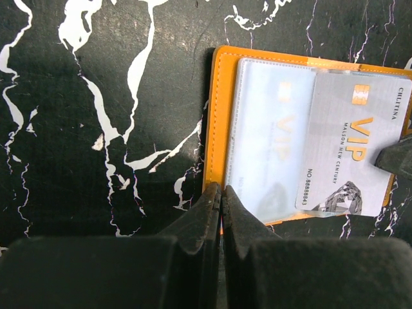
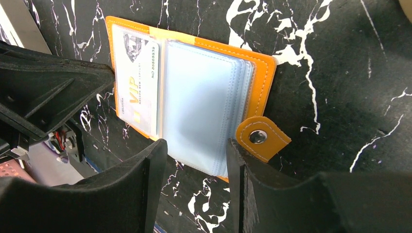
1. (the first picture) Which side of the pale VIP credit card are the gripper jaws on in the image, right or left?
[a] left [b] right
a
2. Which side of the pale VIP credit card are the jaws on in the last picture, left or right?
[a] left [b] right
b
